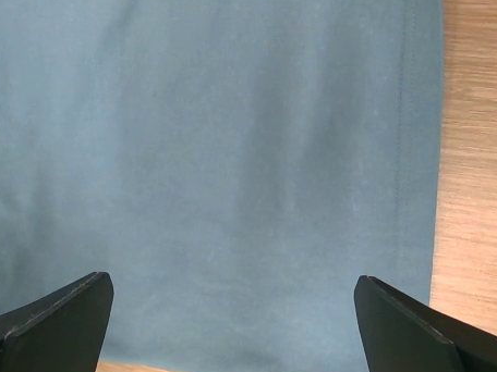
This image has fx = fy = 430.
> Quick one: fingertip distance to the cloth at column 216, row 138?
[A] 25.9 centimetres
[B] 15.8 centimetres
[C] 42.6 centimetres
[B] 15.8 centimetres
